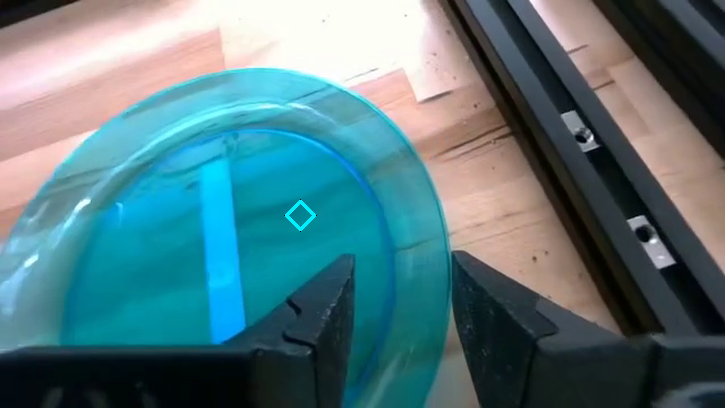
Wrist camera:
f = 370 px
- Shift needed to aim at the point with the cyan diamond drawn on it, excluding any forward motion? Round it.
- left: 4 centimetres, up: 1 centimetre
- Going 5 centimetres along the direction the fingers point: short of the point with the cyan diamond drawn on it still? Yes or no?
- no
